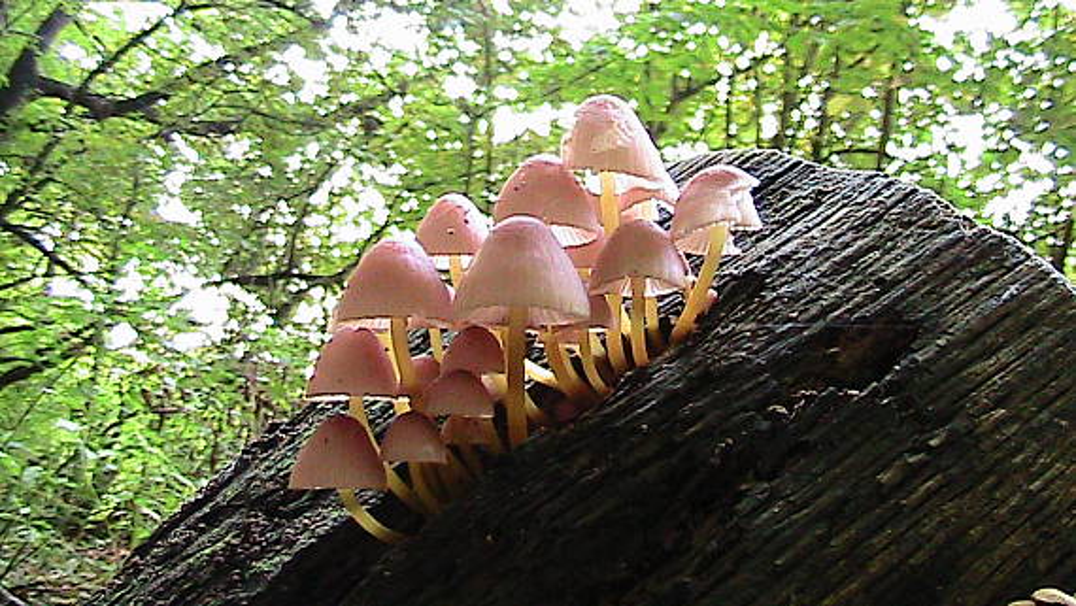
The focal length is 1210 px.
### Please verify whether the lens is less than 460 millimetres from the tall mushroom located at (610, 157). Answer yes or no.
Yes.

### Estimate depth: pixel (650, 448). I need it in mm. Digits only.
188

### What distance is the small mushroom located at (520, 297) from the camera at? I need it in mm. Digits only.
171

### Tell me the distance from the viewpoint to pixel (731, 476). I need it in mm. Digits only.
182

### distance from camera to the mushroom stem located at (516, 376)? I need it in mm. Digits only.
189

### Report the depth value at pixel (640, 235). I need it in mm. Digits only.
184

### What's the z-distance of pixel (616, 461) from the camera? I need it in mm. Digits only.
188

